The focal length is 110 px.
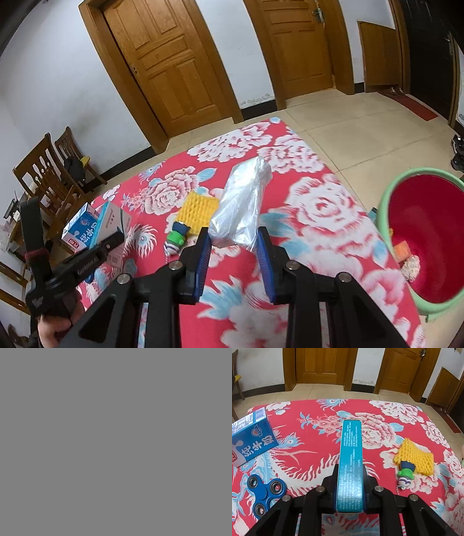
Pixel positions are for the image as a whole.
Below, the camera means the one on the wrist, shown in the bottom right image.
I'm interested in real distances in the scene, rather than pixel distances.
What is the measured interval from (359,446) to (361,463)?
0.016 m

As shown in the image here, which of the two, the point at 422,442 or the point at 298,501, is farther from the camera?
the point at 422,442

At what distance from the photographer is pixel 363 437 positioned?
0.703 feet

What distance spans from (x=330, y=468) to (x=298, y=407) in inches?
7.11

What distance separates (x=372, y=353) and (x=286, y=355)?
1133mm

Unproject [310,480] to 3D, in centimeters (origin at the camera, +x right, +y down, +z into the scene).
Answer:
(-5.3, 5.4, 14.8)

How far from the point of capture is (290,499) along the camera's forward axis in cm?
6.4

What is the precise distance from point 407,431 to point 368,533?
0.228 m

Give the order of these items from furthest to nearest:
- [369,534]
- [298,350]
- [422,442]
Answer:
[298,350], [422,442], [369,534]

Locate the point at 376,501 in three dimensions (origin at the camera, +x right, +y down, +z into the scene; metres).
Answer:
(0.019, 0.041, 0.069)

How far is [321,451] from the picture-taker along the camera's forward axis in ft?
0.595

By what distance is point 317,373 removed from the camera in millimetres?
1471

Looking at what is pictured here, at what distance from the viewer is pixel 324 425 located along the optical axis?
0.222 m

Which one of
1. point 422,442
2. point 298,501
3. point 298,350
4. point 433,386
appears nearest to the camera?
point 298,501

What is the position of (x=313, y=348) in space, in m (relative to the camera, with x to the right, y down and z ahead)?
(-0.506, -1.326, 1.155)

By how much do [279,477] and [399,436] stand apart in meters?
0.241

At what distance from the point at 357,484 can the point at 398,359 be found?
2.025 meters

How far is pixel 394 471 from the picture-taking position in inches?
6.80

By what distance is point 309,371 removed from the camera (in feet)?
4.716

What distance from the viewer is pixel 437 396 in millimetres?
1606

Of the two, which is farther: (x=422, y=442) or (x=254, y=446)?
(x=422, y=442)

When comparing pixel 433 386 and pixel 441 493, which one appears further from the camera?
pixel 433 386

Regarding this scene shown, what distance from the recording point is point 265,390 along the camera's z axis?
1.292 meters
